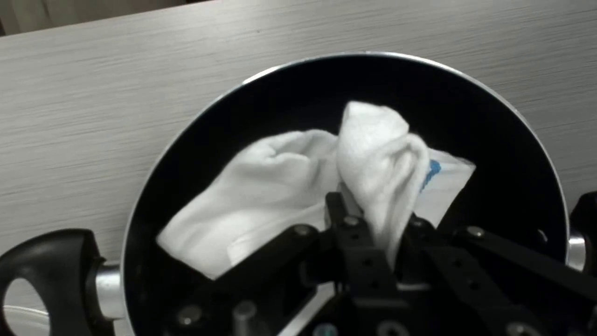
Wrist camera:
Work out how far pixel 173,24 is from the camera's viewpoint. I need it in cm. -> 24.5 centimetres.
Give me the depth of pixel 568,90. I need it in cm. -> 27.9 centimetres.
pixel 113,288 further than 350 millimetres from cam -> Nope.
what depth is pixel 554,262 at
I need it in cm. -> 10.8 centimetres.
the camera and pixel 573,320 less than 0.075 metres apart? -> Nope.
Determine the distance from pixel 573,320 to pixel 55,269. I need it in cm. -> 21.3 centimetres.
